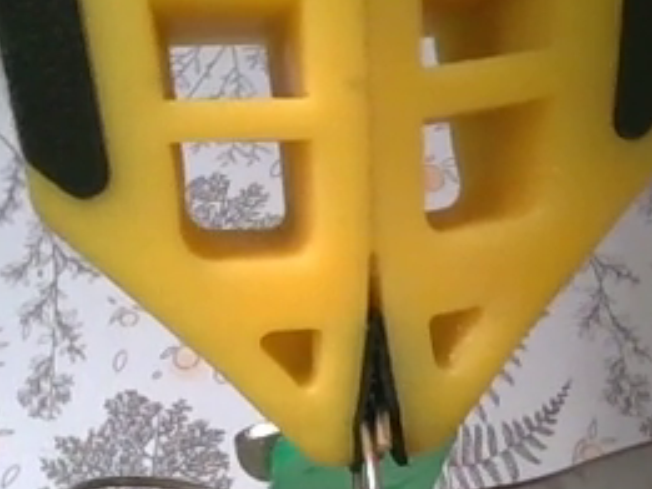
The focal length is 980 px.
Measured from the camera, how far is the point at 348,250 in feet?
0.251

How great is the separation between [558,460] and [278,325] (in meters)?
0.272

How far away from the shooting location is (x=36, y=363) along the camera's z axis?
13.33 inches

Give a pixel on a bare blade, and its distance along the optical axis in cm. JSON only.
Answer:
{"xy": [613, 482], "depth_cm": 31.9}

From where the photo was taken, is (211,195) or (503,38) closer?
(503,38)

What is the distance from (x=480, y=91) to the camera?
0.241ft

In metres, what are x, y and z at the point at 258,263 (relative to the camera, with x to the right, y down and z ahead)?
(-0.005, 0.001, 0.077)

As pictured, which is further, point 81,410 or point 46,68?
point 81,410

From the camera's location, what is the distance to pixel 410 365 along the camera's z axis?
83mm

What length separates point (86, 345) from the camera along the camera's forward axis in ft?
1.125

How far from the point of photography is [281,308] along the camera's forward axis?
0.257ft

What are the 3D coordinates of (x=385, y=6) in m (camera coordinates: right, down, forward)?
(0.004, -0.017, 0.069)

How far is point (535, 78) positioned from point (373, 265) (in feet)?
0.064

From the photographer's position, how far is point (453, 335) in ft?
0.278

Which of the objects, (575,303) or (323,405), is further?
(575,303)

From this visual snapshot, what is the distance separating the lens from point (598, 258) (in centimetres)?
37.5

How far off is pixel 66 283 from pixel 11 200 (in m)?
0.044
